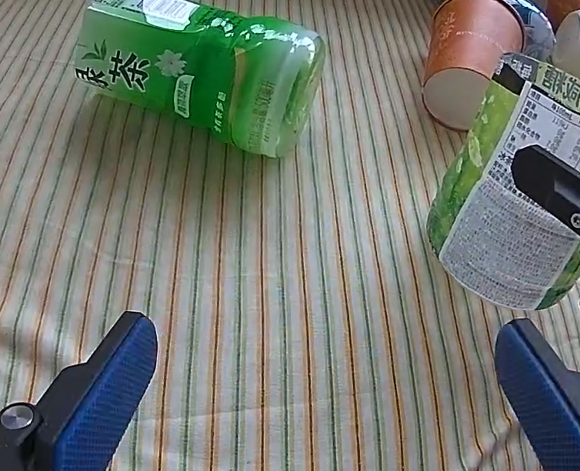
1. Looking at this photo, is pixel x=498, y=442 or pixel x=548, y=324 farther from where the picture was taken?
Pixel x=548, y=324.
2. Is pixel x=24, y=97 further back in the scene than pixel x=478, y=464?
Yes.
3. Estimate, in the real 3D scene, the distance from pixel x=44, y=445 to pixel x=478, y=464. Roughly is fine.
175 mm.
